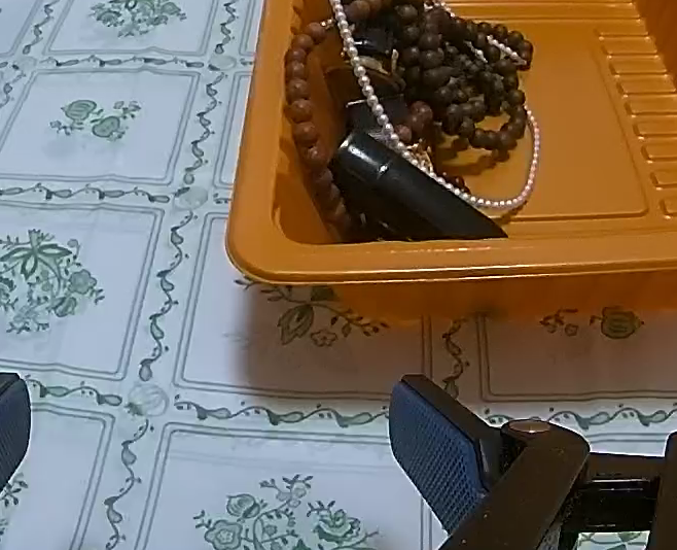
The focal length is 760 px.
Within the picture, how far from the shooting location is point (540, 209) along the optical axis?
0.285 meters

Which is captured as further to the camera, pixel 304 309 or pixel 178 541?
pixel 304 309

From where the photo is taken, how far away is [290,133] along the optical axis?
0.239 metres

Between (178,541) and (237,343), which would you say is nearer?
(178,541)

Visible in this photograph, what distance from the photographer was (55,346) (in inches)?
9.73

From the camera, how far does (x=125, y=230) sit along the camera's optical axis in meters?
0.278

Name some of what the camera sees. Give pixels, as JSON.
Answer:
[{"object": "white pearl strand", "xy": [505, 204]}]

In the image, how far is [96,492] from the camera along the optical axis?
0.712ft

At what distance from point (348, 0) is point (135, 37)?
0.410 ft

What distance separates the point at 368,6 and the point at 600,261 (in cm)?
13.7

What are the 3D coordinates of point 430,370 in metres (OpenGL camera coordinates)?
(0.030, -0.031, -0.247)

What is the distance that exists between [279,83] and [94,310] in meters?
0.100

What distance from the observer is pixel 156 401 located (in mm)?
238

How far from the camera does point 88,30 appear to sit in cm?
35.5

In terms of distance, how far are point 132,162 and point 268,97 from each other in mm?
83

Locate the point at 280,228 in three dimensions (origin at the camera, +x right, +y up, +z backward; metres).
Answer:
(-0.016, 0.013, -0.210)

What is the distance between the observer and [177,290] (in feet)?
0.861
